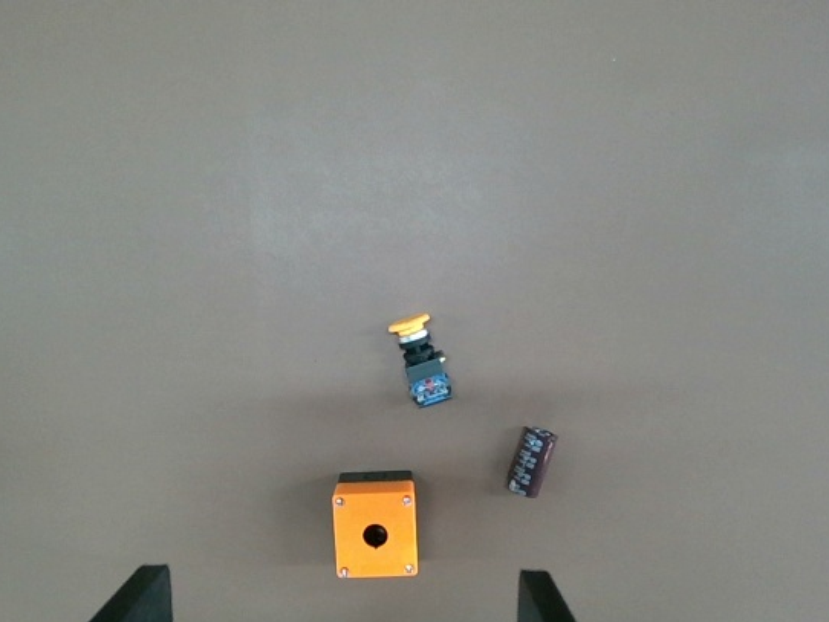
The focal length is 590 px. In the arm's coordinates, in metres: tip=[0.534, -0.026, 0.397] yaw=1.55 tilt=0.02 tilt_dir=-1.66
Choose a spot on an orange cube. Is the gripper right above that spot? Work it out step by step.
Orange cube: at (375, 528)
Where the gripper would land: (383, 383)
Error right in the image ≈ -0.008 m
Error up in the image ≈ -0.125 m
Image right, in the arm's axes = (cos(yaw), sin(yaw)) = (cos(1.55), sin(1.55)) = (0.021, 1.000)
Image up, in the arm's axes = (-sin(yaw), cos(yaw)) = (-1.000, 0.021)
Move = error right × image right + error up × image up = -0.008 × (0.021, 1.000) + (-0.125) × (-1.000, 0.021) = (0.125, -0.011) m
New position = tip + move = (0.534, -0.026) + (0.125, -0.011) = (0.659, -0.037) m
Length of the move = √(0.125² + (-0.011)²) = 0.125 m
Lined up (within 0.02 m)? 0.125 ≥ 0.02, so no
